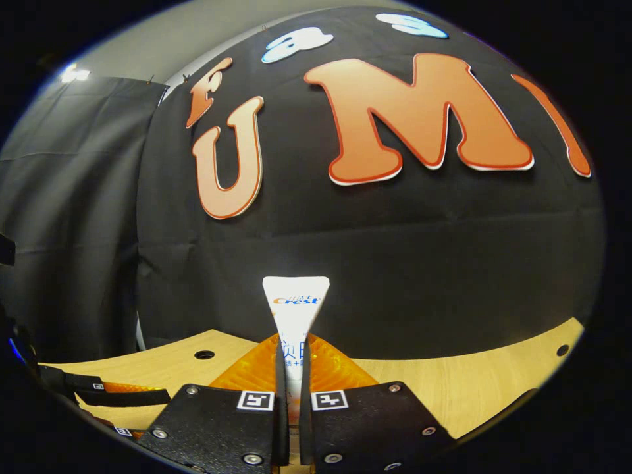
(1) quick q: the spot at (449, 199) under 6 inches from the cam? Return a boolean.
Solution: false
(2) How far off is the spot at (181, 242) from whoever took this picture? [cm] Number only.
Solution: 55.6
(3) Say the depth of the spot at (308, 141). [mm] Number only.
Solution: 347
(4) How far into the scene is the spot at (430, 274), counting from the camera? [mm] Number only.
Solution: 280
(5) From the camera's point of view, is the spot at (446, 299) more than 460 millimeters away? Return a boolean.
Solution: false
